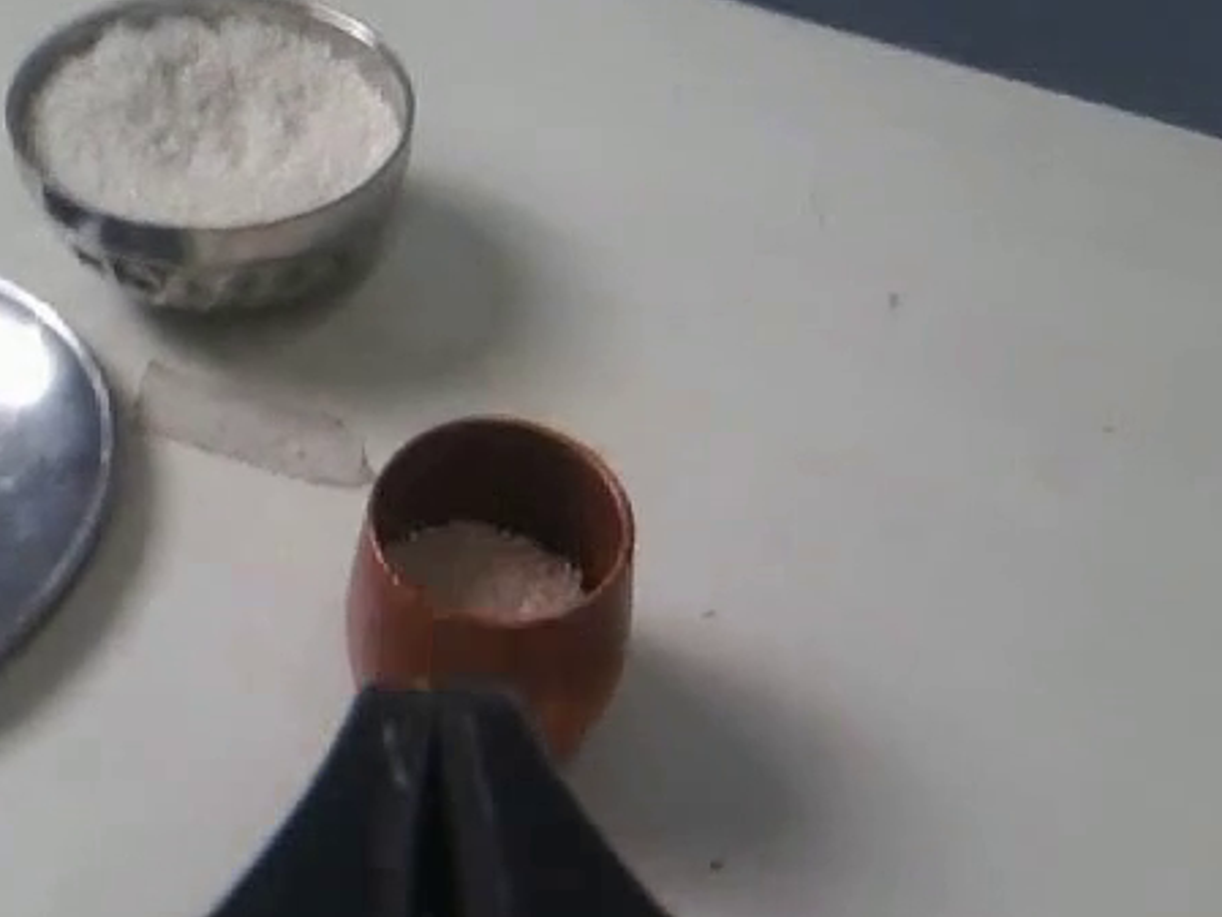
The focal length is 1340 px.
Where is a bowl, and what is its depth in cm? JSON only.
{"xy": [259, 265], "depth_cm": 42.9}
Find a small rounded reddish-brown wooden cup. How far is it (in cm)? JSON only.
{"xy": [507, 474], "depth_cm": 36.1}
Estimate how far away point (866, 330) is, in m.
0.494
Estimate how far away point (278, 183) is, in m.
0.449
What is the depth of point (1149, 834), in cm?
36.1
